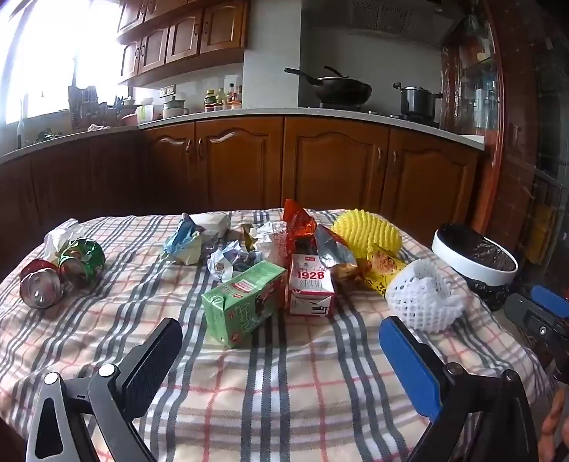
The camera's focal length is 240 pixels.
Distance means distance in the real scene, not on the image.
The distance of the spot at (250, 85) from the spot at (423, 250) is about 1.30 m.
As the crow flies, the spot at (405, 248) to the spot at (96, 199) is 1.37 m.
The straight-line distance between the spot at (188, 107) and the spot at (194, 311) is 1.80 m.
